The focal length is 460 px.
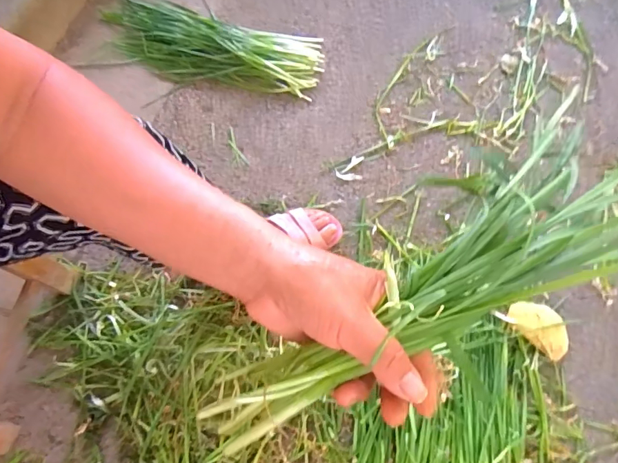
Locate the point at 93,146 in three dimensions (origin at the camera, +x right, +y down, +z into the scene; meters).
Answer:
(-0.132, -0.052, 0.276)

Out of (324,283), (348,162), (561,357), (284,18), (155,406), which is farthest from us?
(284,18)

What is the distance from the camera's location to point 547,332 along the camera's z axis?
71.6 cm

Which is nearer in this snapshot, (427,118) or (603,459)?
(603,459)

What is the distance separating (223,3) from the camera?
94.6 cm

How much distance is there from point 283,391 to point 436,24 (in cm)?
88.3

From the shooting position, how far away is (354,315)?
25.4cm

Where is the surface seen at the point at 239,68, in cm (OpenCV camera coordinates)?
(-13.2, -30.9, 86.4)

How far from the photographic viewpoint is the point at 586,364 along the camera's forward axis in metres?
0.715

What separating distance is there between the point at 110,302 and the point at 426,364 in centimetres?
57.8

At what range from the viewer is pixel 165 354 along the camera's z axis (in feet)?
2.161

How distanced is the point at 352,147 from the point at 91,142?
606 mm

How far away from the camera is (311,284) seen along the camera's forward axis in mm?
255

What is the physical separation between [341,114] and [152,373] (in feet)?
1.812

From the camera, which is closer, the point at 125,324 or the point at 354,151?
the point at 125,324

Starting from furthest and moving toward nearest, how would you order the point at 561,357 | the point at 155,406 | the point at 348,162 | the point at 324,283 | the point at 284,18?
the point at 284,18, the point at 348,162, the point at 561,357, the point at 155,406, the point at 324,283

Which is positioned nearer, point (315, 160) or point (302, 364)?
point (302, 364)

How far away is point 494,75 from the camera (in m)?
0.898

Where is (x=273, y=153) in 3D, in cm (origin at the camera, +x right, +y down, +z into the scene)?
(-6.5, -14.2, 82.8)

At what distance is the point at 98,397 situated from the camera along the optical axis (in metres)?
0.664

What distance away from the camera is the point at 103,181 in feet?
0.910

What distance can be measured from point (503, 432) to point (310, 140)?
0.553 meters

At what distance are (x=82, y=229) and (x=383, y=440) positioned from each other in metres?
0.489
